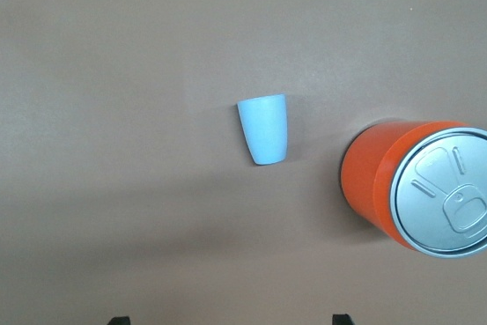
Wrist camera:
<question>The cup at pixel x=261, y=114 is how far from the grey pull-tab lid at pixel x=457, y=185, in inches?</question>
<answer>11.2 inches</answer>
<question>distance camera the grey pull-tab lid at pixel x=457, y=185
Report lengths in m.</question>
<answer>0.413 meters</answer>
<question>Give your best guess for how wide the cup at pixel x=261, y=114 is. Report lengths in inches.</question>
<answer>2.7 inches</answer>
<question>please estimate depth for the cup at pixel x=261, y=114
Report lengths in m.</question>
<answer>0.525 meters</answer>
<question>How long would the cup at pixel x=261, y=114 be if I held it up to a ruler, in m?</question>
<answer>0.106 meters</answer>
